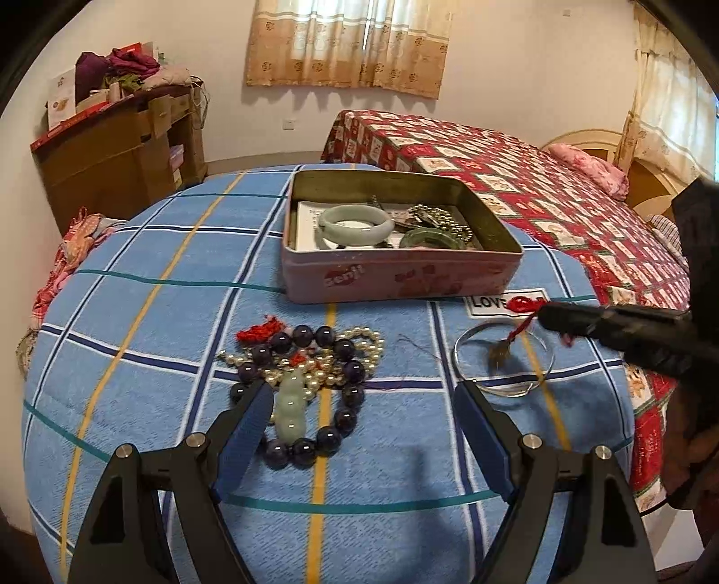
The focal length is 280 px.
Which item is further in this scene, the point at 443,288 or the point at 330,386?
the point at 443,288

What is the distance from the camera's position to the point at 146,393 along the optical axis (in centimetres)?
13.1

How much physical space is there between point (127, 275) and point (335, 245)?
8.21 inches

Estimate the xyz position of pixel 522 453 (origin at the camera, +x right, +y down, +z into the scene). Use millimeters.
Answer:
(48, 43, 64)

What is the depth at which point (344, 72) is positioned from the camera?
1.426m

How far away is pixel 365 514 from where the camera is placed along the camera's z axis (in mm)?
109

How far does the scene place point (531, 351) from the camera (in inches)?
7.62

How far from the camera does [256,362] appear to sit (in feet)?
0.503

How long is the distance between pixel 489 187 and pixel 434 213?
0.963ft

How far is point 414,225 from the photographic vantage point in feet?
0.884

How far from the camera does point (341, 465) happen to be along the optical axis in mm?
129

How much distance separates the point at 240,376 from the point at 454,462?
13.3 cm

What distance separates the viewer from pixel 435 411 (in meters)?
0.156

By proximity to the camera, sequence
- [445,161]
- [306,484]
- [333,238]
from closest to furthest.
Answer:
[306,484], [333,238], [445,161]

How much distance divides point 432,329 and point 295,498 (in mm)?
147

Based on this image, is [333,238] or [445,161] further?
[445,161]

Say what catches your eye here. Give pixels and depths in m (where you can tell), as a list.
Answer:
- gold bead chain (443, 215)
- brown shelf (117, 152)
- pale jade pendant (290, 411): 0.138 m
- green bangle (427, 237)
- red patterned cover (539, 179)
- silver bangle (503, 364)

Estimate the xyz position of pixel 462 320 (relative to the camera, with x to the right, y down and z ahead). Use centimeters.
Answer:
(8.0, 0.9, 21.1)
